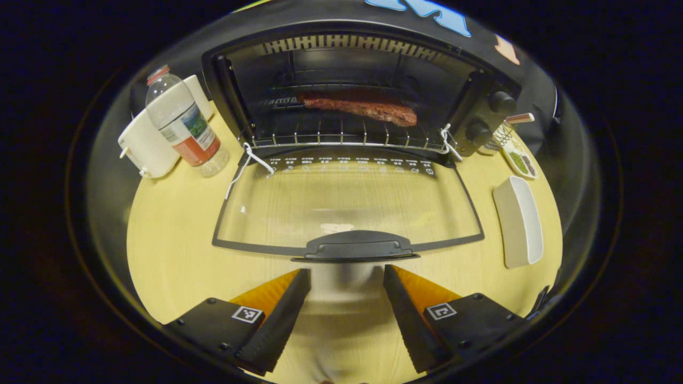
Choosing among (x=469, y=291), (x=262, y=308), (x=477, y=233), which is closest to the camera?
(x=262, y=308)

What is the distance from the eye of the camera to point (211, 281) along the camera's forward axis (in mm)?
138

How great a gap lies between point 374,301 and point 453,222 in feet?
0.462

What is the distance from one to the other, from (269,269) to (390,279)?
12.1 centimetres

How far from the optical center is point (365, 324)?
0.125 m

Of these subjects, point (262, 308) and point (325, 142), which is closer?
point (262, 308)

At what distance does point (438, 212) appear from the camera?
0.185m

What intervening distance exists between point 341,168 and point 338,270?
13.6 centimetres

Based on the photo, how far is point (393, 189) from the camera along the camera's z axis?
19.9cm

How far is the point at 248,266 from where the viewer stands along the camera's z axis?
15.3 centimetres

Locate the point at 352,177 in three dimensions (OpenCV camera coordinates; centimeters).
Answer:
(1.3, -2.5, 20.5)

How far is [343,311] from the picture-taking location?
0.133 metres

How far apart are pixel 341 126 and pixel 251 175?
13.7 centimetres

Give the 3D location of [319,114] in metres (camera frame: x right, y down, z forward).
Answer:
(-0.026, -0.104, 0.173)

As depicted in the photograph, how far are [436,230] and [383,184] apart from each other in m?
0.090

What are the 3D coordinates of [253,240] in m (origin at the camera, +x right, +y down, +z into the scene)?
(-0.099, 0.056, 0.166)

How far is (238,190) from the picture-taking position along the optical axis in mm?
195

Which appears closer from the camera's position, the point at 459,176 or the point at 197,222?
the point at 197,222

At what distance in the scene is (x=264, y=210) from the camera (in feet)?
0.598

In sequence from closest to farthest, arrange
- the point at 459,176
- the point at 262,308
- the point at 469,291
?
the point at 262,308 < the point at 469,291 < the point at 459,176

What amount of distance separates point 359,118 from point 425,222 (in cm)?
15.5

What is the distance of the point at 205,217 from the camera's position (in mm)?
178
